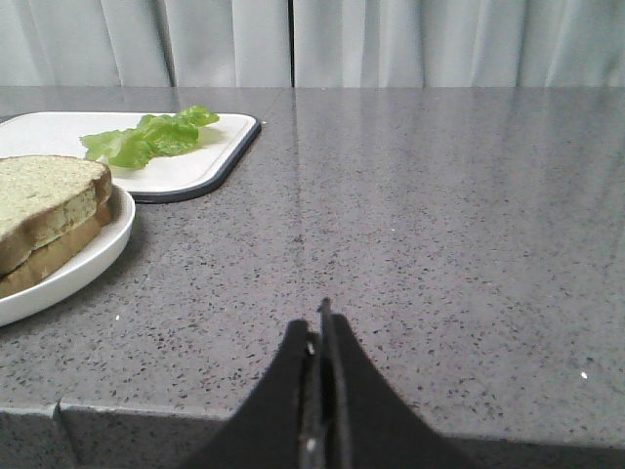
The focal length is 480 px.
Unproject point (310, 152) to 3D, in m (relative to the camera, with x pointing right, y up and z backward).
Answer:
(0.001, 0.071, -0.485)

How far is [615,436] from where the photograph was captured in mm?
185

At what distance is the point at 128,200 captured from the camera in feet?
1.119

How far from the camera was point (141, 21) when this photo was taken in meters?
0.735

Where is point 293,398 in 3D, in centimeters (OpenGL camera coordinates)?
(-0.3, -2.8, -7.9)

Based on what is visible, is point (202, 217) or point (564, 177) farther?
point (564, 177)

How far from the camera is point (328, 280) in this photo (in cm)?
28.1

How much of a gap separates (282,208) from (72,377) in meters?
0.192

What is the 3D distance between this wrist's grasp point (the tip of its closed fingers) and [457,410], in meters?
0.109

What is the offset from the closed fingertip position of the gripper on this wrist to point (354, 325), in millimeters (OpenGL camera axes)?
(20, -20, -129)

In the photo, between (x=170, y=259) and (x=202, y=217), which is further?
(x=202, y=217)

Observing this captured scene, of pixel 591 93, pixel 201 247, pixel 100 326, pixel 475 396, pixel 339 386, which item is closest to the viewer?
pixel 339 386

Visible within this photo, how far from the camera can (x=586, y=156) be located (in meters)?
0.453

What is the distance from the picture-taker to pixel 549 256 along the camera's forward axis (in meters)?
0.300

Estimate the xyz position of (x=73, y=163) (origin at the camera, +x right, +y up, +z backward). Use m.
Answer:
(-0.170, 0.043, -0.350)

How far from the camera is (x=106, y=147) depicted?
1.375ft

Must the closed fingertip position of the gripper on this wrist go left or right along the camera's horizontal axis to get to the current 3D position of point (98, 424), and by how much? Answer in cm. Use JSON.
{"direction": "left", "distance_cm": 9.3}

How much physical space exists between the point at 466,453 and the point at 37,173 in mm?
314

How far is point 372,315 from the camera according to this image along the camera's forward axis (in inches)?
9.93

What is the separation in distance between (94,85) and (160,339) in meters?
0.680

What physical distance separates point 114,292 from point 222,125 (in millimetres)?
315

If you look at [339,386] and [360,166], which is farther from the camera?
[360,166]

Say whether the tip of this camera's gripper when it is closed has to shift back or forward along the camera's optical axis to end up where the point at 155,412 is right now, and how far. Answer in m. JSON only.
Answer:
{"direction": "forward", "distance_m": 0.085}

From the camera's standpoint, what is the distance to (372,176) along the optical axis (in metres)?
0.425

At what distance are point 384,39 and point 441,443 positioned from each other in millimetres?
704

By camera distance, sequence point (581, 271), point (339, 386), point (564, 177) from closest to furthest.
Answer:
point (339, 386) → point (581, 271) → point (564, 177)
